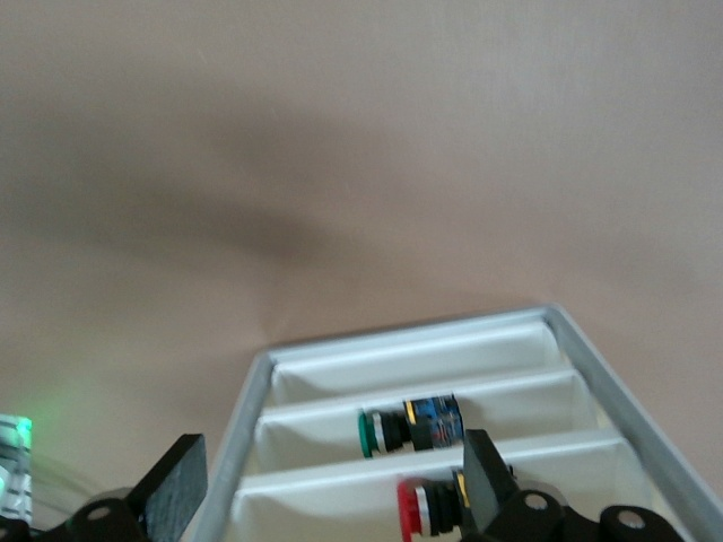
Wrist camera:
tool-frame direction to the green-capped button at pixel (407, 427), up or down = down
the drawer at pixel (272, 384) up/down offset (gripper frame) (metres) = down by 0.057
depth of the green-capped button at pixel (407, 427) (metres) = 0.332
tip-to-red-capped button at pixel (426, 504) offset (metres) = right by 0.048, then down by 0.089, then forward by 0.100
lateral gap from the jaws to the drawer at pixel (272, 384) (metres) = left by 0.074
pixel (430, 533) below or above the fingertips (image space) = below
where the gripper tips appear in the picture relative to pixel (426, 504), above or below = above
